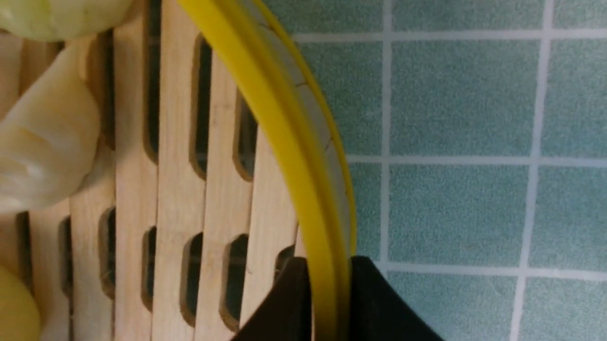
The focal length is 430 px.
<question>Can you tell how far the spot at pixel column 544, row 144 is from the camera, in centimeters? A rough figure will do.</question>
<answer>13</answer>
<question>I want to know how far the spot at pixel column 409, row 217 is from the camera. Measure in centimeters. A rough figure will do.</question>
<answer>14</answer>
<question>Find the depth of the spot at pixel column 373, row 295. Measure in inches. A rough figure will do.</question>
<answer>4</answer>
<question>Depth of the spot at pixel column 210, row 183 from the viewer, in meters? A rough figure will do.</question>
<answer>0.13</answer>
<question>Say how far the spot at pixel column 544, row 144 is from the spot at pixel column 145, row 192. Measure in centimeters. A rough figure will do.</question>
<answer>12</answer>
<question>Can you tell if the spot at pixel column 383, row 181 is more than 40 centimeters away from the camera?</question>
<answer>No.</answer>
